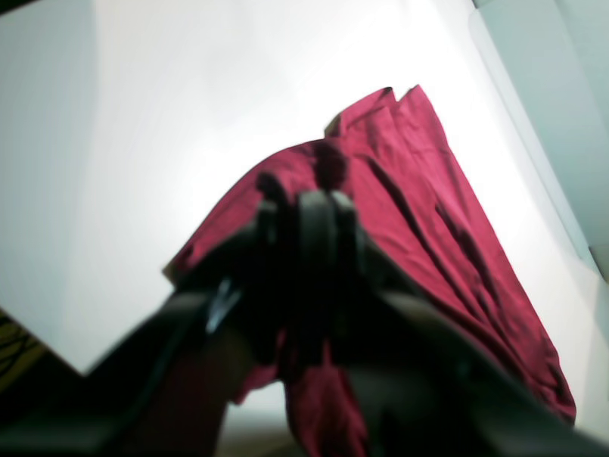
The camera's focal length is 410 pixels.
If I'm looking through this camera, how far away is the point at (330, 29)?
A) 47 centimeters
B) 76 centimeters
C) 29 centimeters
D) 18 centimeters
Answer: A)
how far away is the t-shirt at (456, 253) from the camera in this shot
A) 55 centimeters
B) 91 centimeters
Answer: A)
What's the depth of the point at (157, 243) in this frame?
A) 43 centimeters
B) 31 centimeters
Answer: B)
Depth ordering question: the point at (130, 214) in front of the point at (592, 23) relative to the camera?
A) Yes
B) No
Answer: A)
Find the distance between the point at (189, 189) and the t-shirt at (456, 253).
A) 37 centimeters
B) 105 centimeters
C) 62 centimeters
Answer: A)
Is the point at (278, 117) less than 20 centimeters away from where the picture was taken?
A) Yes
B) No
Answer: B)
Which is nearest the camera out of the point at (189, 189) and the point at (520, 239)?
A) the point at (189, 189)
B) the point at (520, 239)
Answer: A)
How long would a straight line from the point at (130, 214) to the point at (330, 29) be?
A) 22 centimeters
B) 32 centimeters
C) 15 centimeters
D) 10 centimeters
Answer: B)
